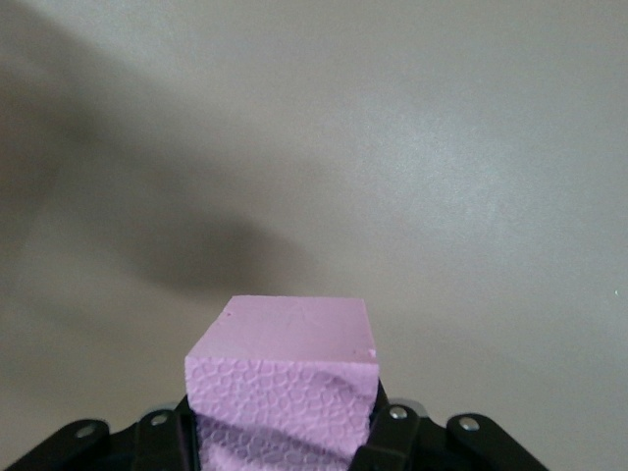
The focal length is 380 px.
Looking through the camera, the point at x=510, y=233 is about 30cm away.
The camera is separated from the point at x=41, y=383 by 33cm.
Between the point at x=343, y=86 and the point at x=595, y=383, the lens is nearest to the point at x=343, y=86.
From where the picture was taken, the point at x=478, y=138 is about 28cm away.
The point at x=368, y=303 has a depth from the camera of 31cm.
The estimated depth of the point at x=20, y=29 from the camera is 27cm.
